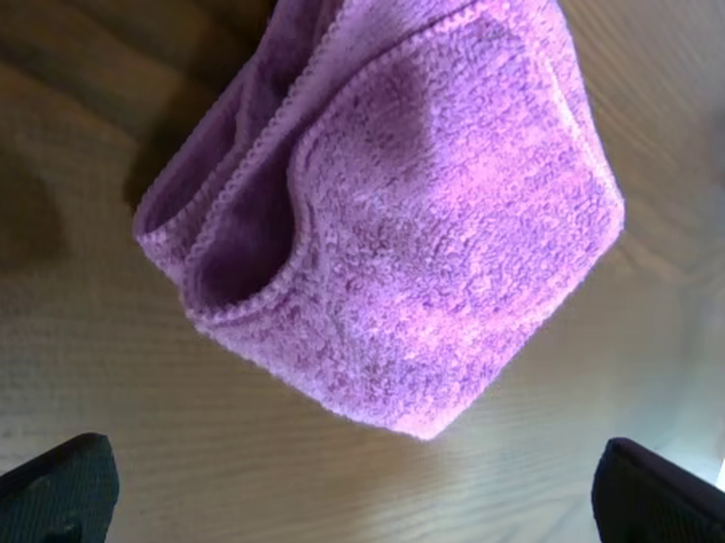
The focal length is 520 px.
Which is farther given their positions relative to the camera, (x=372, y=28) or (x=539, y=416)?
(x=539, y=416)

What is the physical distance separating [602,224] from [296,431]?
0.127 metres

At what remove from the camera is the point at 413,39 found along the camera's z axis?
0.120 m

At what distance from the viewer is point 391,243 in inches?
5.65

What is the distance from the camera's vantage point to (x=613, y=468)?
0.089m

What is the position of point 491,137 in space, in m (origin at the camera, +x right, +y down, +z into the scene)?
(0.033, -0.035, 0.137)

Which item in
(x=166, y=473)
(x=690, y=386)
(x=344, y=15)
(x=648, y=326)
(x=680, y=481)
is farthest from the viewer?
(x=690, y=386)

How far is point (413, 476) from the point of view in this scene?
0.812ft

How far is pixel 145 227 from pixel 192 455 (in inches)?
3.03

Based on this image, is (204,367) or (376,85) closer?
(376,85)

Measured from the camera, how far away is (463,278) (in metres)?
0.162

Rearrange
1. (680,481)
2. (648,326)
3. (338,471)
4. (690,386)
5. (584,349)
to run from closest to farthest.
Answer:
(680,481), (338,471), (584,349), (648,326), (690,386)

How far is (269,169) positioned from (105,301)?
56mm

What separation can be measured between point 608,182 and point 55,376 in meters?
0.171

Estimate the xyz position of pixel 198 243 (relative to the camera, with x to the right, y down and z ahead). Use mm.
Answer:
(-35, -6, 109)

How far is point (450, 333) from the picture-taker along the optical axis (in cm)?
17.3

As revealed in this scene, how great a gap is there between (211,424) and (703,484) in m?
0.131

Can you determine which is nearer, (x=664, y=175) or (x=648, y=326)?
(x=664, y=175)

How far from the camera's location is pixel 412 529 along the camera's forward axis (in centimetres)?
25.8

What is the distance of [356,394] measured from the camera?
0.465 feet

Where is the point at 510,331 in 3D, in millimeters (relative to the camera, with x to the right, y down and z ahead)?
(53, 22, 190)

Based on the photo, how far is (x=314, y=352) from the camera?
0.120m

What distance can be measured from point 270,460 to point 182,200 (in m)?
0.102
